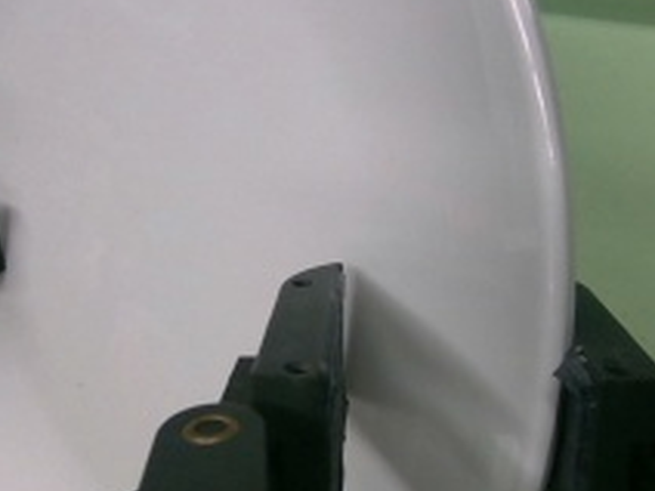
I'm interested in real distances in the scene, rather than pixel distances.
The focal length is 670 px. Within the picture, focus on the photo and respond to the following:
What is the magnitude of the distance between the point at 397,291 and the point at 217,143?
0.208 feet

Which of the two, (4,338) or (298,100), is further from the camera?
(4,338)

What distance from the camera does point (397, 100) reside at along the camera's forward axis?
0.093 meters

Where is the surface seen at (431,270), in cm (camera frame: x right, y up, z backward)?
(1.4, -0.3, -9.0)

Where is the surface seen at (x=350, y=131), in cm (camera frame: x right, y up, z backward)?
(0.4, 1.7, -10.1)

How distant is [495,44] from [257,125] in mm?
61

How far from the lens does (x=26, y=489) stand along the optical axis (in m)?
0.184

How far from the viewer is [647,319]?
0.131m

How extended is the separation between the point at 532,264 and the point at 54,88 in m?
0.150

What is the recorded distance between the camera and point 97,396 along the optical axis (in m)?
0.179

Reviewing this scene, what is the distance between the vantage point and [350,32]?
0.098m

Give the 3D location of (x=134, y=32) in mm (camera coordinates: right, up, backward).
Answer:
(-44, 49, -160)

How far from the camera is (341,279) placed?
3.90 inches

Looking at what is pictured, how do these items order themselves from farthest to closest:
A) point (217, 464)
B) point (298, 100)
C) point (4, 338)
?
point (4, 338) > point (298, 100) > point (217, 464)

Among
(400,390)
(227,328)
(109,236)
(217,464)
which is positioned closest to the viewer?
(217,464)

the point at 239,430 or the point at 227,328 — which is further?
the point at 227,328

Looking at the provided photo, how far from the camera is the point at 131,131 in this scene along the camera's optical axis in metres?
0.169

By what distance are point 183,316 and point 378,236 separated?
7.7 centimetres

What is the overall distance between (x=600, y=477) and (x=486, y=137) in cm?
4.1

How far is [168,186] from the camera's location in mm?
162

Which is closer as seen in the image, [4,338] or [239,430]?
[239,430]

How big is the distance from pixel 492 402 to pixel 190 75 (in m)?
0.098

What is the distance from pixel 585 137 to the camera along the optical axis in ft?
0.525
